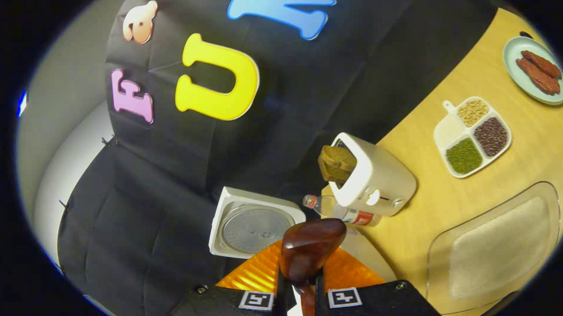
1. How far is the surface at (269, 45) from where the picture was taken?
A. 42.5 cm
B. 19.4 cm
C. 8.8 cm
A
2. From where this photo was taken, how far away is the surface at (370, 91)?
A. 32.0 cm
B. 48.0 cm
B
3. Find the real distance, not the image one, between the surface at (159, 183) and the surface at (246, 92).
A. 38.3 cm
B. 143.5 cm
C. 19.8 cm
D. 74.1 cm
D
4. How far away from the viewer does the surface at (244, 266) sit?
A. 19.5 cm
B. 2.3 cm
C. 9.6 cm
D. 4.7 cm
C
5. is the surface at (167, 191) more distant from the lens than the surface at (246, 92)
A. No
B. Yes
B
6. The surface at (159, 183) — depth?
A. 49.5 cm
B. 85.8 cm
C. 28.5 cm
D. 16.4 cm
B
7. Give me the depth of the surface at (182, 126).
A. 64.8 cm
B. 38.9 cm
A
